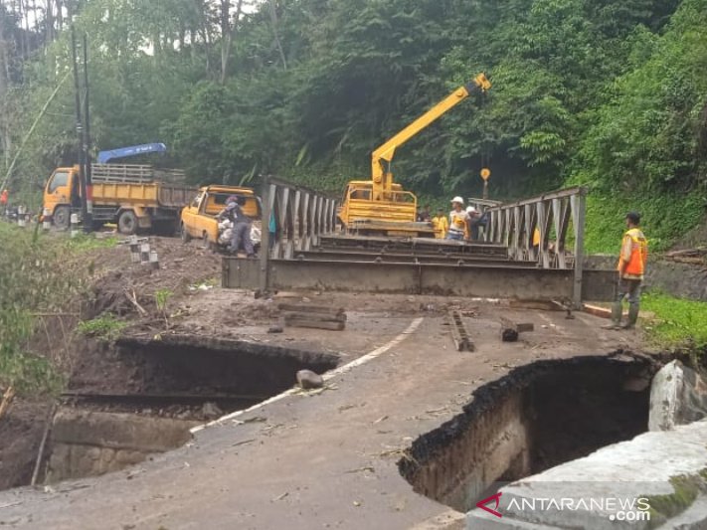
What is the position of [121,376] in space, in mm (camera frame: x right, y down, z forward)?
(-2606, 1252, 7894)

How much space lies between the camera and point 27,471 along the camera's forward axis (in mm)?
7092

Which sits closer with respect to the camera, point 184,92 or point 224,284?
point 224,284

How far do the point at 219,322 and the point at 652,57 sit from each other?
1701 cm

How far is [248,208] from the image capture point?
19.2 m

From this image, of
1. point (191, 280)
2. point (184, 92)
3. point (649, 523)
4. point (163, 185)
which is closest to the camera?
point (649, 523)

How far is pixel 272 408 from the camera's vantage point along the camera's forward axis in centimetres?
486

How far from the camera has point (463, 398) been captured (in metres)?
5.00

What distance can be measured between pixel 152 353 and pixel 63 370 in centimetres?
131

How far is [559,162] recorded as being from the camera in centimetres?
2231

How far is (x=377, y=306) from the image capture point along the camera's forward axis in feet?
31.7

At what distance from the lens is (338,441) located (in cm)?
416

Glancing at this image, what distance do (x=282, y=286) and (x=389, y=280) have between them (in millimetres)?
1193

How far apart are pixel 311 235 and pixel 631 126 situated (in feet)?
31.2

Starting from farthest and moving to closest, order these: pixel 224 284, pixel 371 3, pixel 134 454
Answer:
1. pixel 371 3
2. pixel 224 284
3. pixel 134 454

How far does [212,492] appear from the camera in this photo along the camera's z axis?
3441 millimetres

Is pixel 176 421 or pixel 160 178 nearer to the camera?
pixel 176 421

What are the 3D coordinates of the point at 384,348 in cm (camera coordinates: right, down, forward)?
(30, 80, 676)

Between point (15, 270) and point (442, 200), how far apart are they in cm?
1990

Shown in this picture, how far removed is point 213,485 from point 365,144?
2831 centimetres

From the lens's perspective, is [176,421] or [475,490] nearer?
[475,490]

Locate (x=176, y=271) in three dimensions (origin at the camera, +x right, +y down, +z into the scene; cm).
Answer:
(-324, 13, 1286)

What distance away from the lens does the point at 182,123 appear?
36319mm
